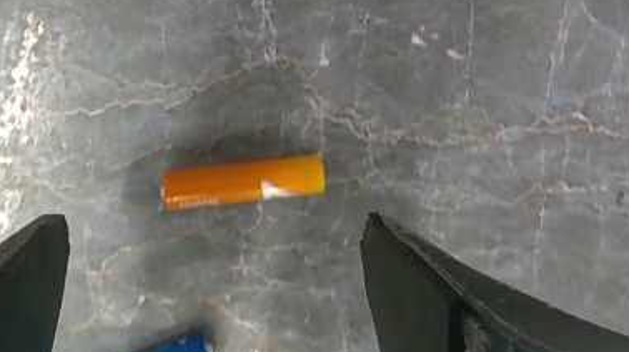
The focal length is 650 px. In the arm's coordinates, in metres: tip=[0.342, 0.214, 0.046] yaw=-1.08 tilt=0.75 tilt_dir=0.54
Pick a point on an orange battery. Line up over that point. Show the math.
Orange battery: pixel (255, 181)
Where the gripper would land: (216, 207)
Offset right in the picture ≈ 0.010 m
Offset up in the picture ≈ 0.007 m
Picture right, in the arm's axes = (cos(yaw), sin(yaw)) = (cos(-1.08), sin(-1.08)) = (0.471, -0.882)
Picture up, in the arm's axes = (-sin(yaw), cos(yaw)) = (0.882, 0.471)
Move = offset right × picture right + offset up × picture up = 0.010 × (0.471, -0.882) + 0.007 × (0.882, 0.471) = (0.011, -0.006) m
Goal = tip + move = (0.342, 0.214) + (0.011, -0.006) = (0.353, 0.208) m
Distance to move = √(0.011² + (-0.006)²) = 0.013 m
Lined up before the move (within 0.02 m)? 0.013 < 0.02, so yes
